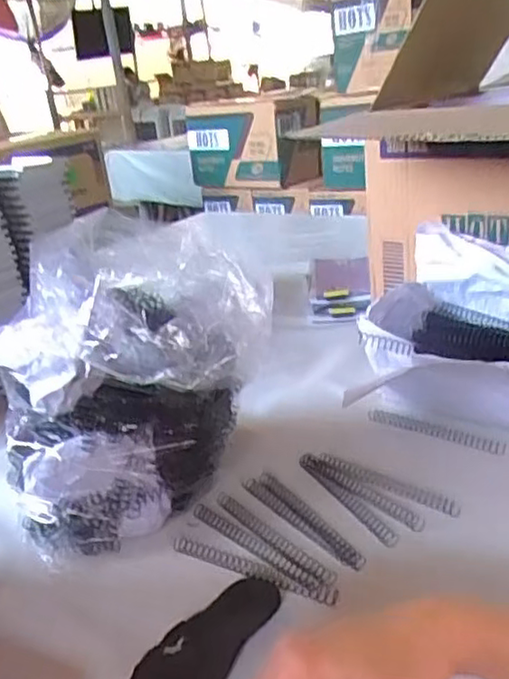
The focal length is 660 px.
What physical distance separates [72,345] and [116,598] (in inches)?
7.84

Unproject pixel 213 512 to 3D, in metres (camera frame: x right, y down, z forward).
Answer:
(-0.036, 0.155, 0.578)

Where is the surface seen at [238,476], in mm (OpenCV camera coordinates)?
(-16, 131, 621)

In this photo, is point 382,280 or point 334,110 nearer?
point 382,280

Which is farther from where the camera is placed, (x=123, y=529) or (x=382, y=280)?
(x=382, y=280)

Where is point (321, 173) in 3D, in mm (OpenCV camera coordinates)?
(215, -529, 2156)

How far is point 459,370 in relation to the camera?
0.605 m

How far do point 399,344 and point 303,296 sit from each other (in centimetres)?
44.3

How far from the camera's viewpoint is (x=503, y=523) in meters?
0.527

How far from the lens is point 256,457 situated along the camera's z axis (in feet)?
2.114

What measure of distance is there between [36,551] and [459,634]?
1.263 ft

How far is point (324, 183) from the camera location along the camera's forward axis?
2176 millimetres

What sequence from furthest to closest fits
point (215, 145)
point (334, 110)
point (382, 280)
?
point (215, 145), point (334, 110), point (382, 280)

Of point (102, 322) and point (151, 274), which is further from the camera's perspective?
point (151, 274)

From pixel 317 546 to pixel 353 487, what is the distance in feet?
0.296

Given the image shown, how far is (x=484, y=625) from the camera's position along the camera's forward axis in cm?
29.9

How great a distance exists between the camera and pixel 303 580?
48.8 centimetres

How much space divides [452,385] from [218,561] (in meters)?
0.281

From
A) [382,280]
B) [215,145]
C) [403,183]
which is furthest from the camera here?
[215,145]

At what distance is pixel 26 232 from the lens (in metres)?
0.858

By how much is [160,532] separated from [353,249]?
1013 mm

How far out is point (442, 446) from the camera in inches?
24.84

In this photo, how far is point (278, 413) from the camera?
0.737 meters
